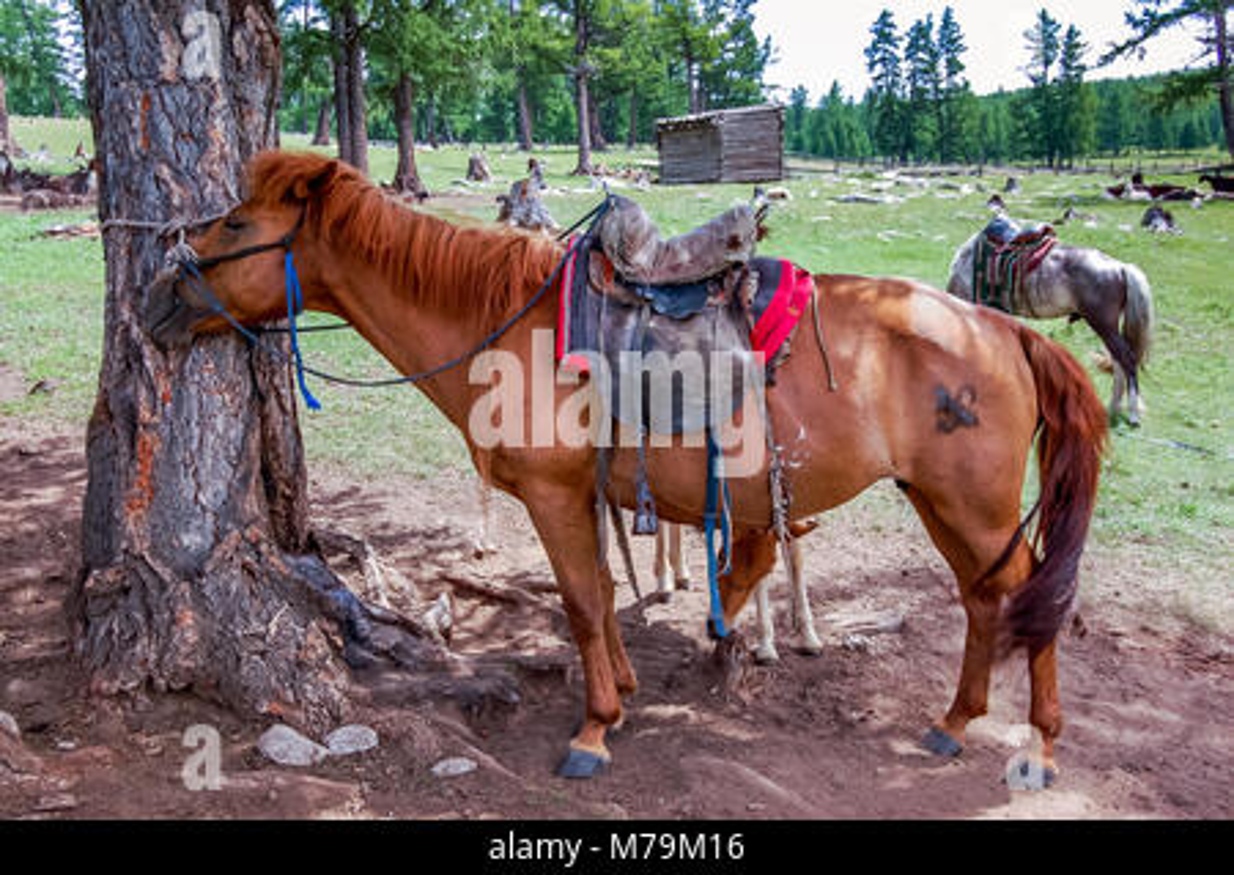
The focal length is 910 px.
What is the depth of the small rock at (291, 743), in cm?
378.9
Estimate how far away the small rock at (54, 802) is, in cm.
328.8
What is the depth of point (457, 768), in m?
3.757
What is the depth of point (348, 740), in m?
3.893
